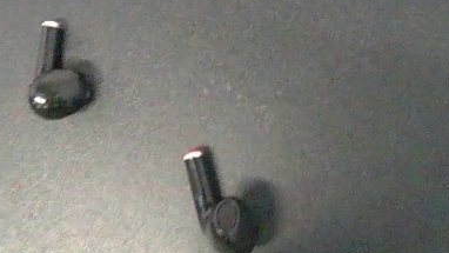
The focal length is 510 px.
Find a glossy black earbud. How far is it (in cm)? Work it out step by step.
Position in the image: (226, 218)
Edges: (183, 158), (247, 252)
Size in pixels = sqrt((247 - 183)^2 + (252 - 158)^2) = 114 px
Actual size ≈ 3.1 cm
Distance = focal length * actual size / size in pixels = 510 * 3.1 / 114 = 13.9 cm
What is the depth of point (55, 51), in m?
0.162
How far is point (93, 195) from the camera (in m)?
0.157
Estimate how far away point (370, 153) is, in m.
0.137
